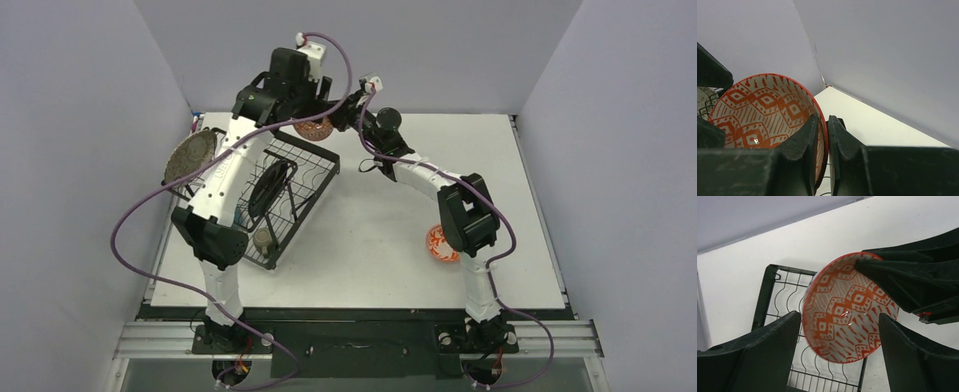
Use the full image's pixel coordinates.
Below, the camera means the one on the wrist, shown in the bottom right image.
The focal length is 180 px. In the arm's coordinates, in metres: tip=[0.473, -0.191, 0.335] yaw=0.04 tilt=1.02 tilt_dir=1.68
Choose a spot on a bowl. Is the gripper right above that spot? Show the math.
Bowl: at (848, 306)
Spot straight below the gripper: (847, 317)
Error right in the picture ≈ 0.002 m
Error up in the picture ≈ 0.014 m
Picture right, in the arm's axes = (cos(yaw), sin(yaw)) = (cos(0.04), sin(0.04)) = (0.999, 0.040)
Picture up, in the arm's axes = (-sin(yaw), cos(yaw)) = (-0.040, 0.999)
Move = error right · picture right + error up · picture up = 0.002 · (0.999, 0.040) + 0.014 · (-0.040, 0.999) = (0.001, 0.014) m
Target = tip + move = (0.473, -0.191) + (0.001, 0.014) = (0.474, -0.177) m
Distance to move = √(0.001² + 0.014²) = 0.014 m
Lined up (within 0.02 m)? 0.014 < 0.02, so yes
